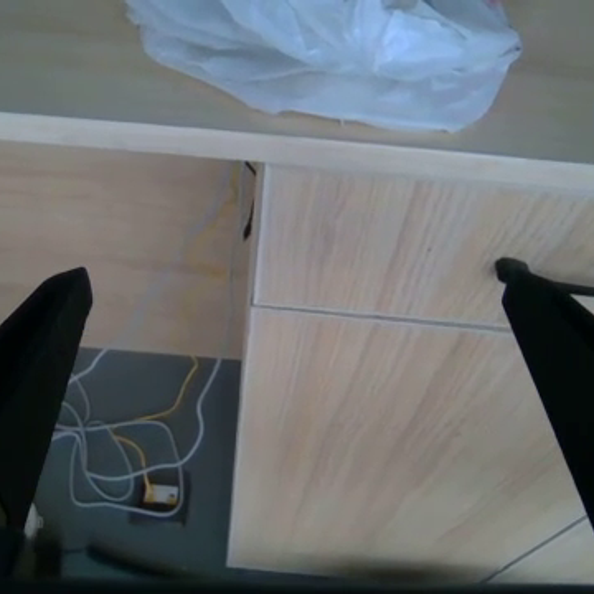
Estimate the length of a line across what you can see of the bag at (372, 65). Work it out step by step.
Physical size ≈ 20.0 cm
Endpoints: (165, 65), (509, 65)
Size in the image = 509 − 165 = 344 px
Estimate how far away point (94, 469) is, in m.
1.081
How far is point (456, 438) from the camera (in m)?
0.524
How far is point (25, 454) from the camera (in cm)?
9.3
